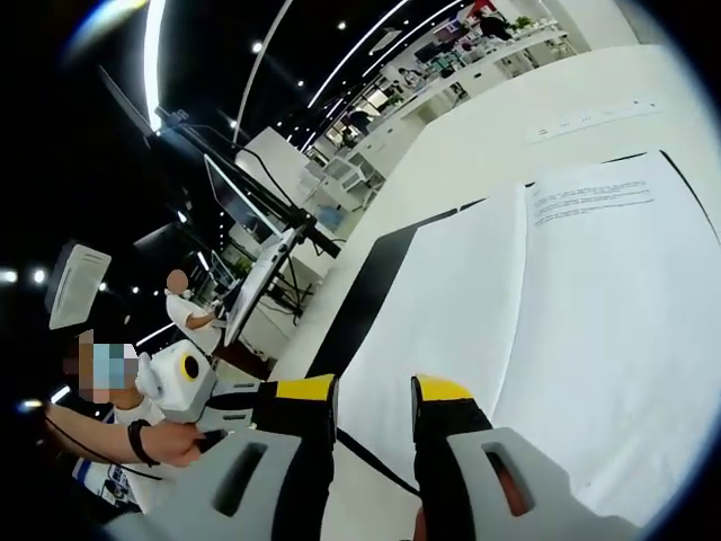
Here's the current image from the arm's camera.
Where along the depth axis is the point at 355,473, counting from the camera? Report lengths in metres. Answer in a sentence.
The distance from the camera to the point at 355,473 is 0.161m.
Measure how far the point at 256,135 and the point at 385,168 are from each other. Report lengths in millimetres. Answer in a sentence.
A straight line from the point at 256,135 to the point at 385,168 would be 3336mm long.
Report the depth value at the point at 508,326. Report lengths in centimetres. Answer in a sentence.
The distance between the lens and the point at 508,326 is 15.2cm.
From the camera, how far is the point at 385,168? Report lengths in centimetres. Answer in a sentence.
The depth of the point at 385,168 is 263.8cm.
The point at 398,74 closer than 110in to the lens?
No
